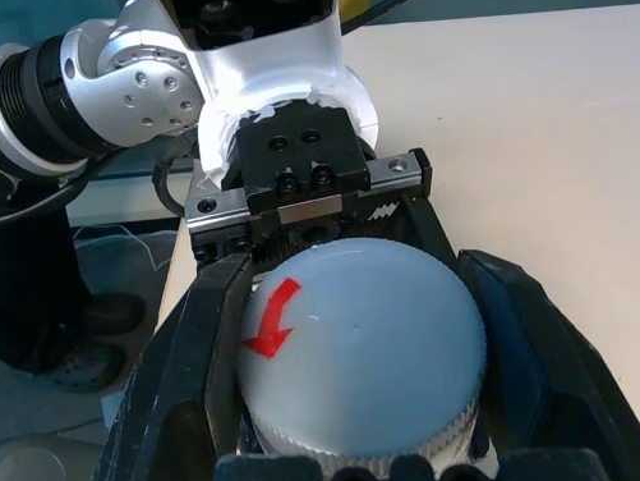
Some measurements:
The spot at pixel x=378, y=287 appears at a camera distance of 4.3 in.
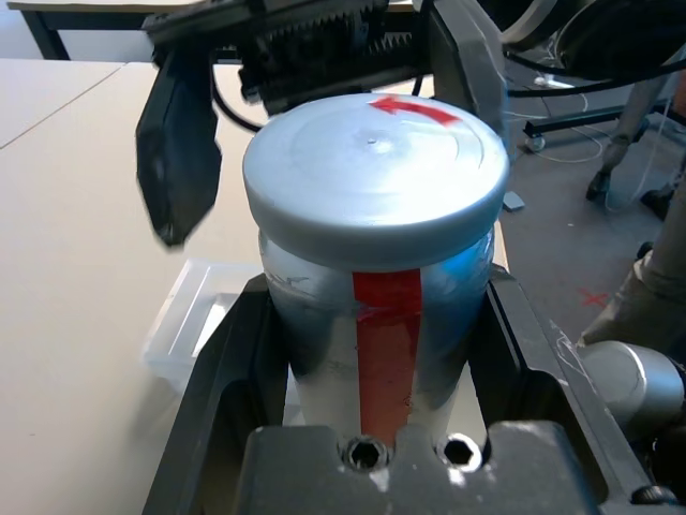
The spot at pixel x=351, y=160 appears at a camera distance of 3.3 in.
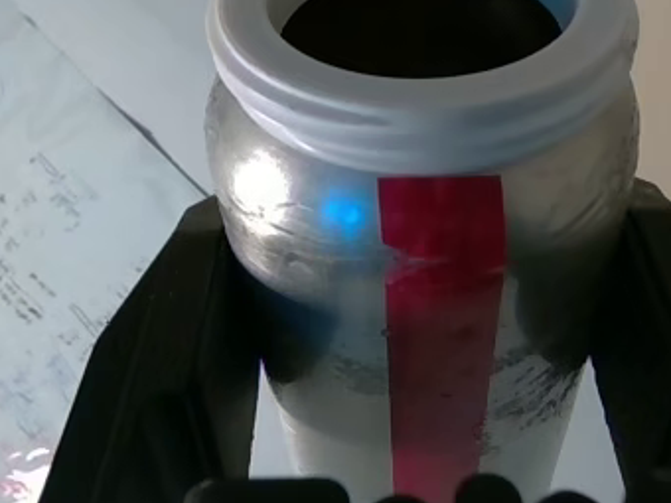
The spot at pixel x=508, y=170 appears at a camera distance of 2.9 in.
